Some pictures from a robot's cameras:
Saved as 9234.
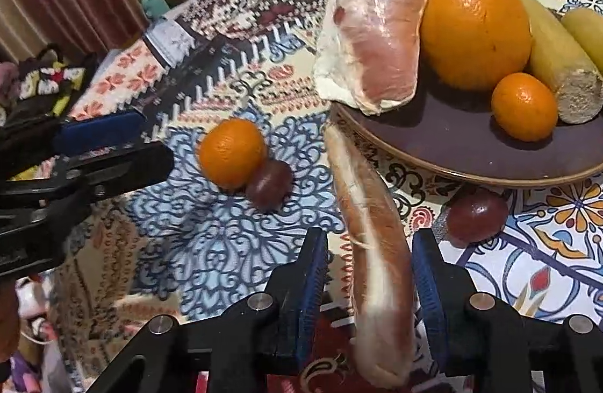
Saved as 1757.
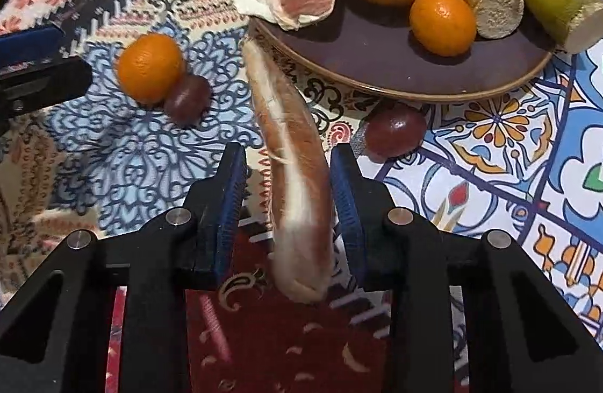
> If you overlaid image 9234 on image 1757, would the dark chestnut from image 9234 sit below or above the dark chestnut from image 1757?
Below.
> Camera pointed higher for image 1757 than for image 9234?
No.
